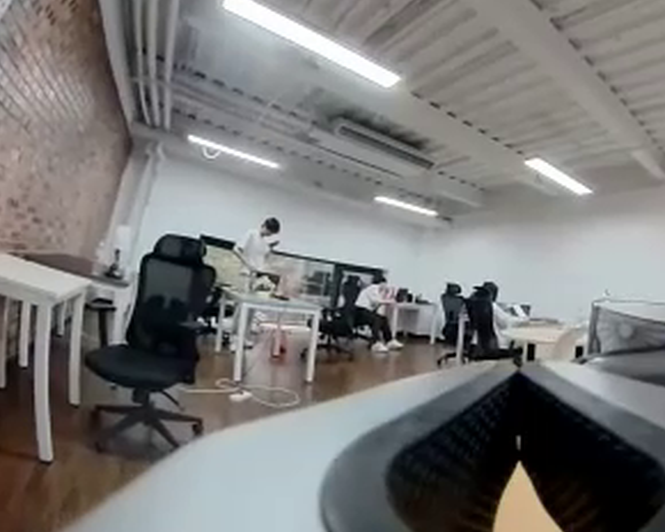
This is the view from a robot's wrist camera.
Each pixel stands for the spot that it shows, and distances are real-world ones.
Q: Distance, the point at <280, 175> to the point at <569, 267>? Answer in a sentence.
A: Measured in 3D, the distance from the point at <280, 175> to the point at <569, 267> is 405.6 cm.
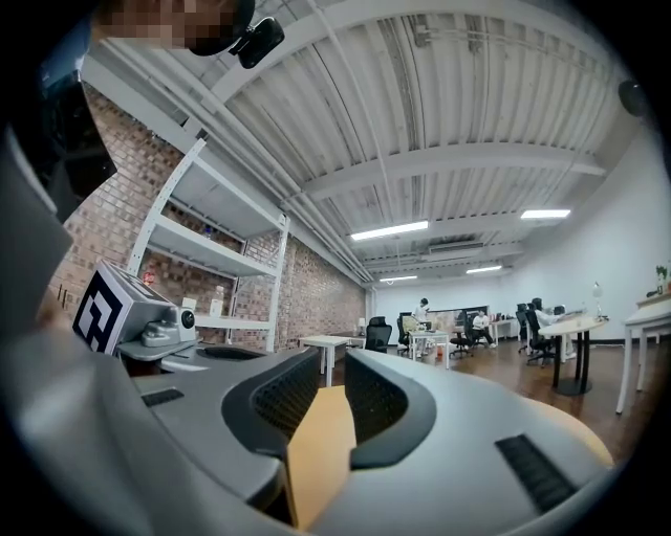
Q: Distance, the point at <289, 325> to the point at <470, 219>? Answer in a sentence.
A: Measured in 3D, the distance from the point at <289, 325> to the point at <470, 219> is 368.6 cm.
